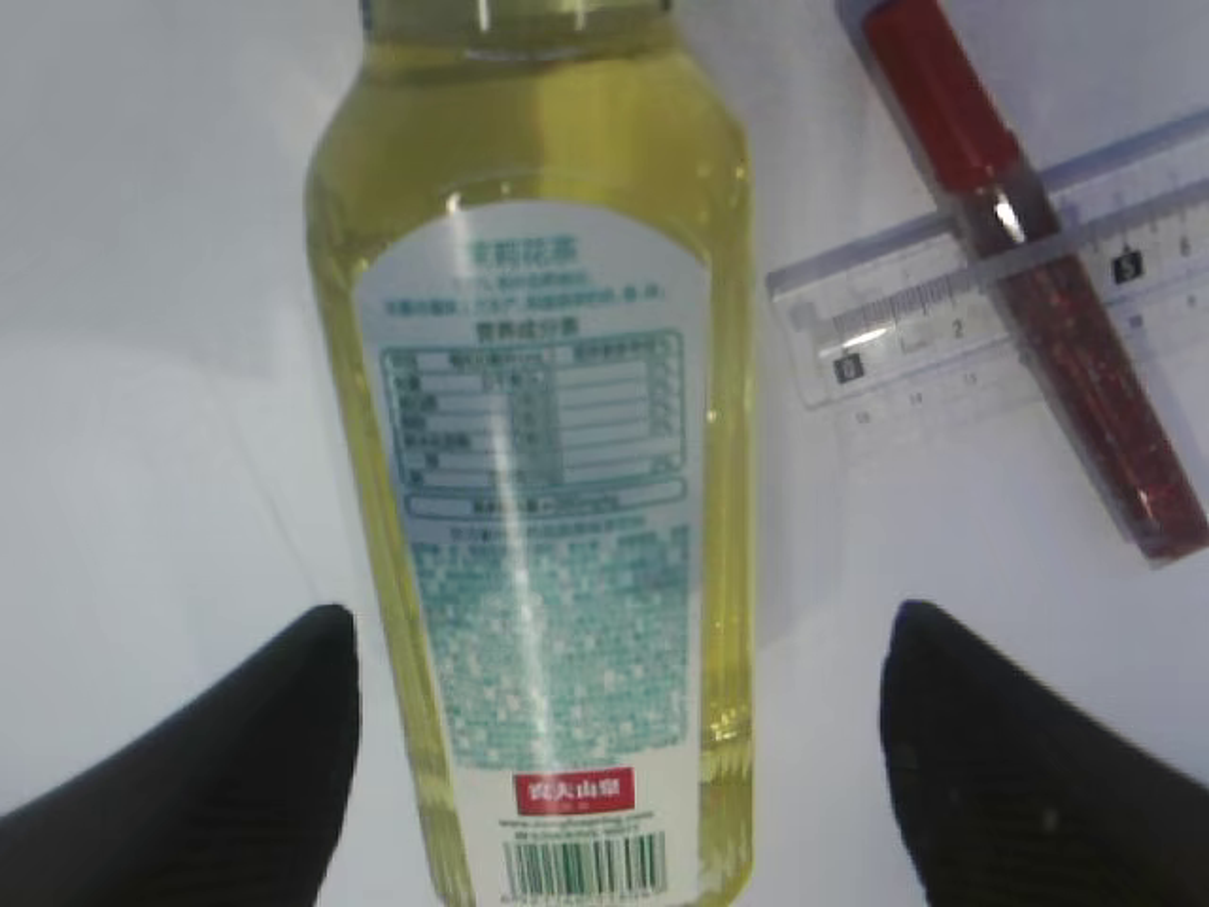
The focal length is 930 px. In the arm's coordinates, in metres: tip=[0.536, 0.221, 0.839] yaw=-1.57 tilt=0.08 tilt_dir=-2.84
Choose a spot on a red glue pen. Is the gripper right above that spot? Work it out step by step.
Red glue pen: pixel (1051, 307)
Where the gripper would land: (621, 613)
Error right in the image ≈ 0.078 m
Error up in the image ≈ 0.028 m
Image right, in the arm's axes = (cos(yaw), sin(yaw)) = (cos(-1.57), sin(-1.57)) = (0.001, -1.000)
Image up, in the arm's axes = (-sin(yaw), cos(yaw)) = (1.000, 0.001)
Move = error right × image right + error up × image up = 0.078 × (0.001, -1.000) + 0.028 × (1.000, 0.001) = (0.028, -0.078) m
Target = tip + move = (0.536, 0.221) + (0.028, -0.078) = (0.564, 0.143) m
Distance to move = √(0.028² + (-0.078)²) = 0.083 m
Lined up (within 0.02 m)? 0.083 ≥ 0.02, so no
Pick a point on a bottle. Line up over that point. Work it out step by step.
Bottle: pixel (526, 193)
Where the gripper would land: (621, 613)
Error right in the image ≈ -0.012 m
Error up in the image ≈ 0.058 m
Image right, in the arm's axes = (cos(yaw), sin(yaw)) = (cos(-1.57), sin(-1.57)) = (0.001, -1.000)
Image up, in the arm's axes = (-sin(yaw), cos(yaw)) = (1.000, 0.001)
Move = error right × image right + error up × image up = -0.012 × (0.001, -1.000) + 0.058 × (1.000, 0.001) = (0.058, 0.012) m
Target = tip + move = (0.536, 0.221) + (0.058, 0.012) = (0.594, 0.233) m
Distance to move = √(0.058² + 0.012²) = 0.059 m
Lined up before the move (within 0.02 m)? 0.059 ≥ 0.02, so no
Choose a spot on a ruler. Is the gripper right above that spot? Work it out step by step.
Ruler: pixel (903, 354)
Where the gripper would land: (621, 613)
Error right in the image ≈ 0.054 m
Error up in the image ≈ 0.018 m
Image right, in the arm's axes = (cos(yaw), sin(yaw)) = (cos(-1.57), sin(-1.57)) = (0.001, -1.000)
Image up, in the arm's axes = (-sin(yaw), cos(yaw)) = (1.000, 0.001)
Move = error right × image right + error up × image up = 0.054 × (0.001, -1.000) + 0.018 × (1.000, 0.001) = (0.018, -0.054) m
Target = tip + move = (0.536, 0.221) + (0.018, -0.054) = (0.554, 0.167) m
Distance to move = √(0.018² + (-0.054)²) = 0.057 m
Lined up (within 0.02 m)? 0.057 ≥ 0.02, so no
